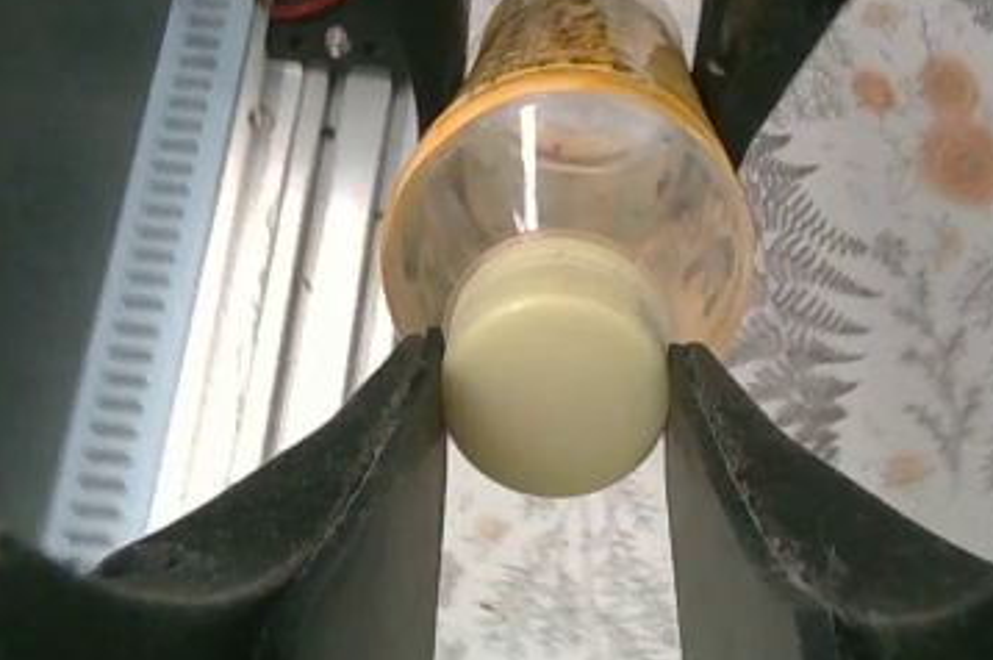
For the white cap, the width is 28mm.
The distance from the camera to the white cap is 135mm.
